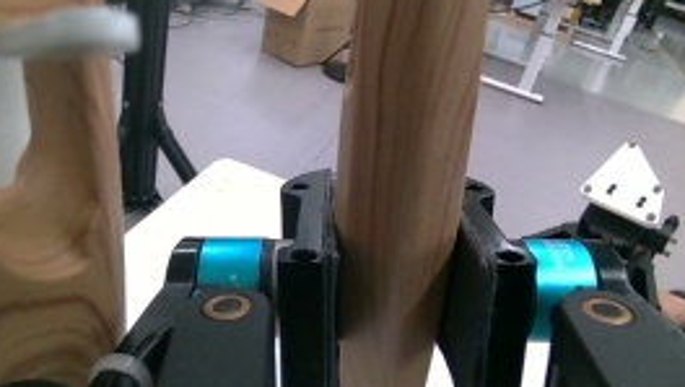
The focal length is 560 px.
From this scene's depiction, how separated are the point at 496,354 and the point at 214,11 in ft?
11.939

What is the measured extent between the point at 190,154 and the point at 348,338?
1.982 metres

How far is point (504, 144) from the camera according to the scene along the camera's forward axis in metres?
2.786

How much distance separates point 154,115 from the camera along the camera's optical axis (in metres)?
1.498

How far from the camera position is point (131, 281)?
0.583 meters

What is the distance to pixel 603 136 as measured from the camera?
10.693ft

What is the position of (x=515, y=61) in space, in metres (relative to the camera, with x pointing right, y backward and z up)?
(1.252, -4.114, 0.964)

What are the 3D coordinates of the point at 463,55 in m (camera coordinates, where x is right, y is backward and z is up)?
(0.016, -0.074, 0.018)

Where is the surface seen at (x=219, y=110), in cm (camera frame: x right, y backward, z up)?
(-51.8, -234.3, 34.9)

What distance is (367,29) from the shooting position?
0.074 metres

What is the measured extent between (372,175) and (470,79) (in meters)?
0.019

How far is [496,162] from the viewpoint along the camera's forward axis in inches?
101.62

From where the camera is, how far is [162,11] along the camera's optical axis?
1.393 meters

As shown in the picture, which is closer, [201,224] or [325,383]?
[325,383]

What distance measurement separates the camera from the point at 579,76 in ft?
14.266

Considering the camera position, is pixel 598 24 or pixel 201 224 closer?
pixel 201 224

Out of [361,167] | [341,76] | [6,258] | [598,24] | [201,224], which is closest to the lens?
[6,258]

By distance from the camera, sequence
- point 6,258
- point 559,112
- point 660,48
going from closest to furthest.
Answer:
point 6,258 → point 559,112 → point 660,48

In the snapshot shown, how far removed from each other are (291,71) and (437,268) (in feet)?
9.614

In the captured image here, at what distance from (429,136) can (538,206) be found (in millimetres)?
2374

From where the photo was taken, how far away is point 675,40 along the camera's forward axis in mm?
5998

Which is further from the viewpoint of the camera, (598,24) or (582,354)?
(598,24)
